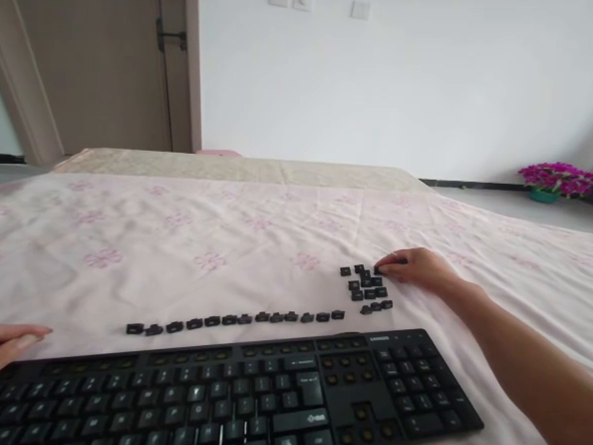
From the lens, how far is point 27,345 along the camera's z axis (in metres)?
0.331

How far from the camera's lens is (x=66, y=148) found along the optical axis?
1.994 m

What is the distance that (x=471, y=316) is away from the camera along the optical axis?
1.170 ft

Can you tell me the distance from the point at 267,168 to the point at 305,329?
67.6 centimetres

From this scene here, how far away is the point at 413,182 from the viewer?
950 millimetres

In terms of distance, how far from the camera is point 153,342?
36.9cm

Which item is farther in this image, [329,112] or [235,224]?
[329,112]

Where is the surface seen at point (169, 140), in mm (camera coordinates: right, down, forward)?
(-815, -709, 2033)

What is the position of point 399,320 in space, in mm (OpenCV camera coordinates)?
(140, 171, 422)

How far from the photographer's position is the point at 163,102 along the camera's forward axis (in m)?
1.825

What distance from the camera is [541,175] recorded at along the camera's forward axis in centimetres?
216.0

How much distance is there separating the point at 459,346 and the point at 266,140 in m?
1.617

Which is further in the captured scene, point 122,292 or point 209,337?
point 122,292

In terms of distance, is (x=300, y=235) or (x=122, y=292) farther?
(x=300, y=235)

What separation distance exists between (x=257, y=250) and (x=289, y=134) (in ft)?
4.569

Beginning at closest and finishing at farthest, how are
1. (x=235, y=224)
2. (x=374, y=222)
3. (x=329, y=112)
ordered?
(x=235, y=224) → (x=374, y=222) → (x=329, y=112)

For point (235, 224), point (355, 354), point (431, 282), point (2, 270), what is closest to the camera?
point (355, 354)

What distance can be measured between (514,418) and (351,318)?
201mm

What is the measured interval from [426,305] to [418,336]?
0.288 ft

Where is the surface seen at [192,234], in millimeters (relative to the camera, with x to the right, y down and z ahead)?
(-180, 25, 566)

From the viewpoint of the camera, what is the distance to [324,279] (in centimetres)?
47.9

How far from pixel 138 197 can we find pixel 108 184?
0.338ft

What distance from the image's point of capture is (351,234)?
2.012 feet
